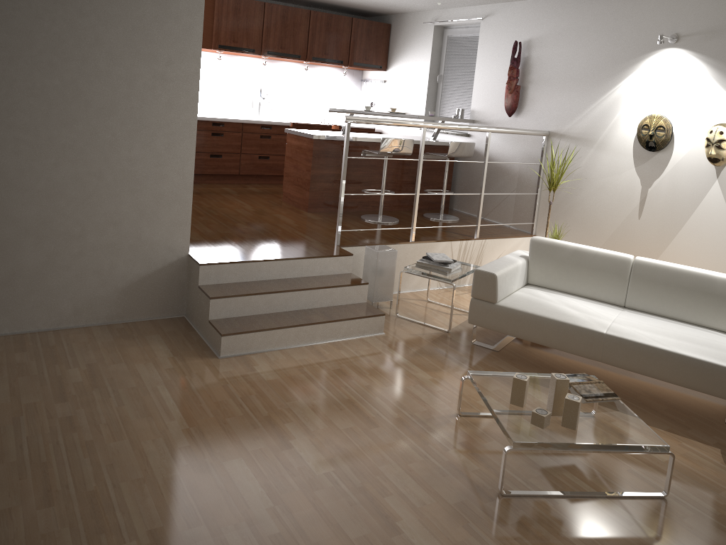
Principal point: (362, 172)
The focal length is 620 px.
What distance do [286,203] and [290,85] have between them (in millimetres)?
2369

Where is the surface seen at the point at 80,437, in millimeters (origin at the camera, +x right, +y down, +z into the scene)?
(-1290, 1206, 2835)

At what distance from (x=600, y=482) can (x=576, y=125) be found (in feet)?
11.9

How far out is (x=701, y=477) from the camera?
3.00m

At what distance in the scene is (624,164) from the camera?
5400 millimetres

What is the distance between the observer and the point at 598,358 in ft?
12.5

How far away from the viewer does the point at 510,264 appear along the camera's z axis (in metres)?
4.43

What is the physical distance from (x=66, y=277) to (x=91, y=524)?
1990 millimetres

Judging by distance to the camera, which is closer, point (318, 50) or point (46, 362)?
point (46, 362)

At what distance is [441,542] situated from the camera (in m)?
2.38

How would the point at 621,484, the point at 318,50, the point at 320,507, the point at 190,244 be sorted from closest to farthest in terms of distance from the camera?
the point at 320,507 → the point at 621,484 → the point at 190,244 → the point at 318,50

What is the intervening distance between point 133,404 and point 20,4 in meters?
2.35

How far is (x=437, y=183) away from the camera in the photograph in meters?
7.12

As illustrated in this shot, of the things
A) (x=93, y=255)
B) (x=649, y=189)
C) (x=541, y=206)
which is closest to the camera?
(x=93, y=255)

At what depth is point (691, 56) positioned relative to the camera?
16.1 feet

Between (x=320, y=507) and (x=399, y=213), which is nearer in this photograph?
(x=320, y=507)

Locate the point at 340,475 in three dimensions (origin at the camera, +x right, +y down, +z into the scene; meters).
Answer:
(-0.10, 1.33, 2.74)

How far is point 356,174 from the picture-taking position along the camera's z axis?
21.4 ft

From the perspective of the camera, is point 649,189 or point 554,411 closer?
point 554,411

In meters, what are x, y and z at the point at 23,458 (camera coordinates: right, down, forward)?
(-1.45, 1.21, 2.65)

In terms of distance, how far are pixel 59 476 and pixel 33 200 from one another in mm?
1820

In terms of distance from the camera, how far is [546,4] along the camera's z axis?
6.16 m

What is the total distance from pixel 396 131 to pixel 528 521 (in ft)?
20.0
